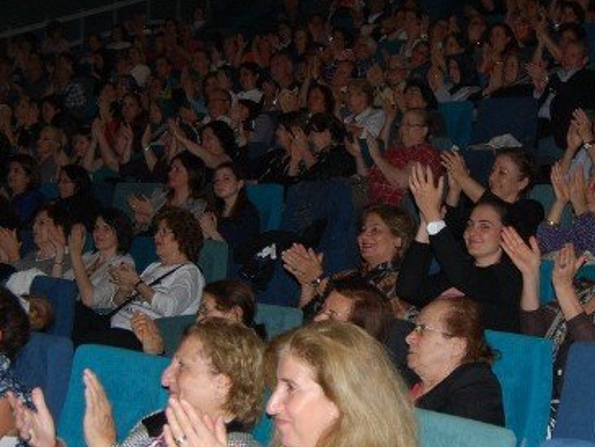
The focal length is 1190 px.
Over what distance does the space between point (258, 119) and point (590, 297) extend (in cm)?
392

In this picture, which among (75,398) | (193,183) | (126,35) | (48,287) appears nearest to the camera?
(75,398)

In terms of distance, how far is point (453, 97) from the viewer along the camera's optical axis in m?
7.12

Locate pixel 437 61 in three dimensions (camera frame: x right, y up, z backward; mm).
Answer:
(869, 1005, -7299)

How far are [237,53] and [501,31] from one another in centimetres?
288

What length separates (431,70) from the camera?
7.24 meters

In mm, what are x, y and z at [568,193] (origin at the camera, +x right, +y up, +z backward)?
(962, 107, -4173)

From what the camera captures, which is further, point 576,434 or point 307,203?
point 307,203

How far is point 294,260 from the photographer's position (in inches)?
162

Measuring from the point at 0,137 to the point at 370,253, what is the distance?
4464 millimetres

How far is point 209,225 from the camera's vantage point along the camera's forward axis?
5.17 m

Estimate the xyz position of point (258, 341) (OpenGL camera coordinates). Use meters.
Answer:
(-0.08, -0.24, -2.45)

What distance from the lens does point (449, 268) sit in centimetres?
378

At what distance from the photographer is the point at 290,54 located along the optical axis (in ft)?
28.6

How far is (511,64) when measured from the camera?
256 inches

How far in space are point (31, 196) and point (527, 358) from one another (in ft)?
14.0

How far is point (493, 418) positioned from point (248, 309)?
37.1 inches

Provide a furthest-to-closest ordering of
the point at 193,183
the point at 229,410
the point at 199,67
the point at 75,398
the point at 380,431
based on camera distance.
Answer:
the point at 199,67
the point at 193,183
the point at 75,398
the point at 229,410
the point at 380,431

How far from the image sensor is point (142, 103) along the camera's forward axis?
8343 mm

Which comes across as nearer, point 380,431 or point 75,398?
point 380,431

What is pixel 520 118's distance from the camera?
19.8 ft

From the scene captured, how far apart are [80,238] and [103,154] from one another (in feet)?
8.23

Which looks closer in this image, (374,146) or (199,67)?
(374,146)
